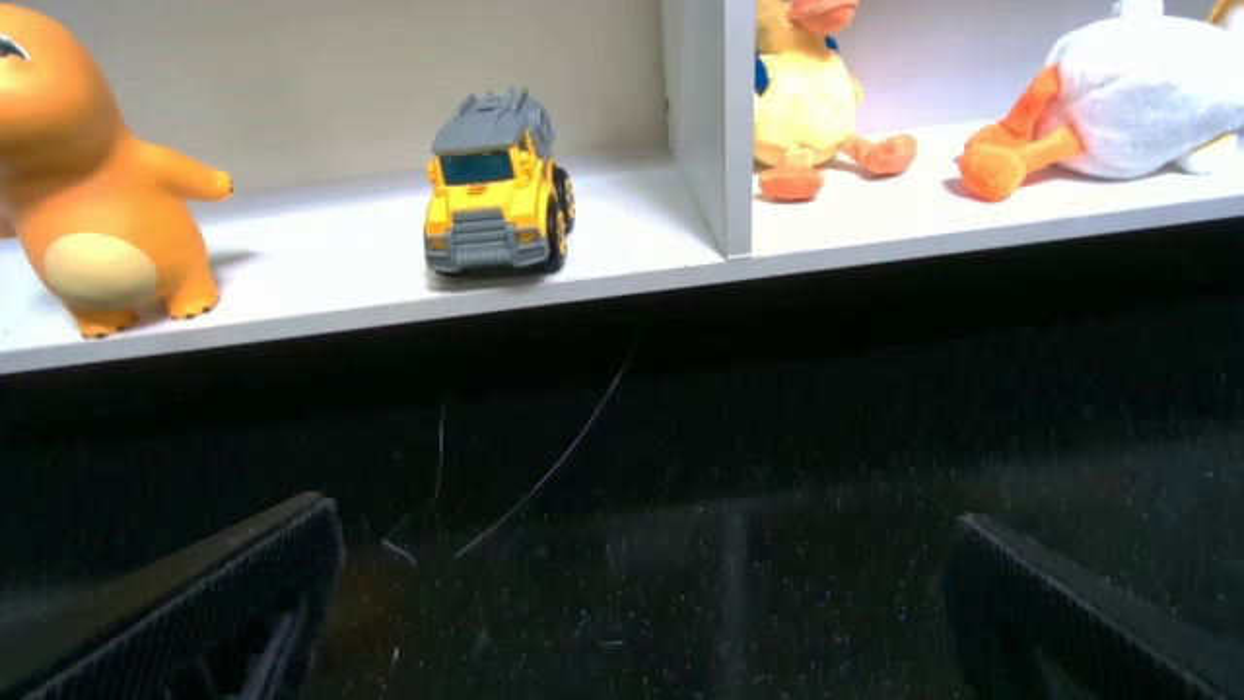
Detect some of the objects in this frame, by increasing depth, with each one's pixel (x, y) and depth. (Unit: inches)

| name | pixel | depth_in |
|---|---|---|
| orange dinosaur toy | [100, 212] | 10.7 |
| yellow toy truck | [500, 199] | 11.1 |
| white plush toy | [1141, 90] | 11.5 |
| yellow duck plush | [807, 102] | 13.4 |

